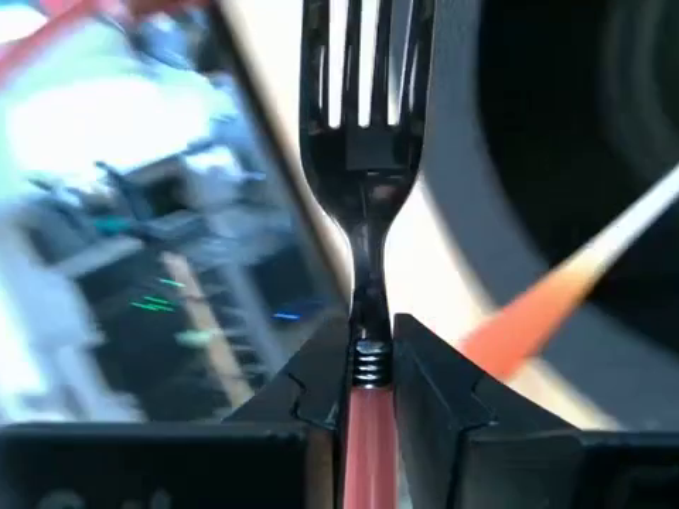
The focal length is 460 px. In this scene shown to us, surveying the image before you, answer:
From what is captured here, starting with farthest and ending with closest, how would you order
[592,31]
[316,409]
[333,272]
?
[333,272]
[592,31]
[316,409]

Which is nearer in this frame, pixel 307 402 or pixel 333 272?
pixel 307 402

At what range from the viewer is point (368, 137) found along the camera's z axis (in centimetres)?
10.6

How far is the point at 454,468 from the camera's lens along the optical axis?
6.7cm

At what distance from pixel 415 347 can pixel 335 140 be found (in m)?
0.050

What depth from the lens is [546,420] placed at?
6.1 cm

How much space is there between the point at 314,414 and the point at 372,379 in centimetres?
3.5

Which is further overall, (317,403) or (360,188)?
(360,188)

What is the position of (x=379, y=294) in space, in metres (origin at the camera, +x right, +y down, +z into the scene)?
(0.009, 0.009, 0.102)

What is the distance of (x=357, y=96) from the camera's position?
106 millimetres

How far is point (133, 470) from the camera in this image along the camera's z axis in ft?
0.119

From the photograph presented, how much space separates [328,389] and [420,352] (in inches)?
0.86

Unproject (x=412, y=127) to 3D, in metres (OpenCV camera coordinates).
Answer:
(0.017, -0.030, 0.107)

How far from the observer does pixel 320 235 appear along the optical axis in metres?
0.519

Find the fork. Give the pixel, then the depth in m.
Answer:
(364, 212), 0.105 m

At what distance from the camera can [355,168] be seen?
10.6cm

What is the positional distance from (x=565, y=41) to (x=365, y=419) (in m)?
0.166

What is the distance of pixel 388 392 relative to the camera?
0.312ft
